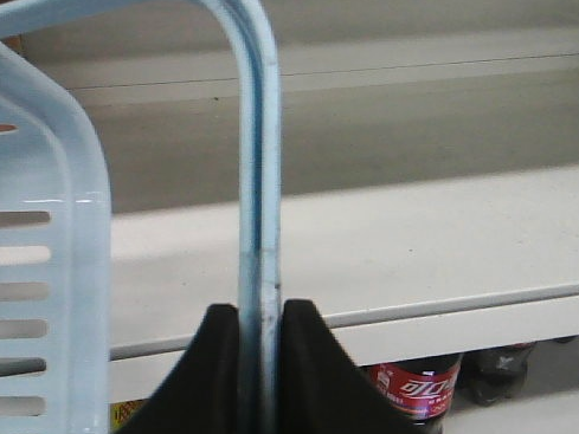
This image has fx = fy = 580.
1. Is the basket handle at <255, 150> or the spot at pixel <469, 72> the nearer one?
the basket handle at <255, 150>
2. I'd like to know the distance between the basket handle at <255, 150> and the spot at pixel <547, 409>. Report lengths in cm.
65.3 cm
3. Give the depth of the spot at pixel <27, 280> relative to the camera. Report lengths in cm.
26.5 cm
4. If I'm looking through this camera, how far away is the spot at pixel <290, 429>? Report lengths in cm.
9.1 cm
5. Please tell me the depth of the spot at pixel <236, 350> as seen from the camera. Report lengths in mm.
97 mm
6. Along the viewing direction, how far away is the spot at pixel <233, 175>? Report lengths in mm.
493 mm
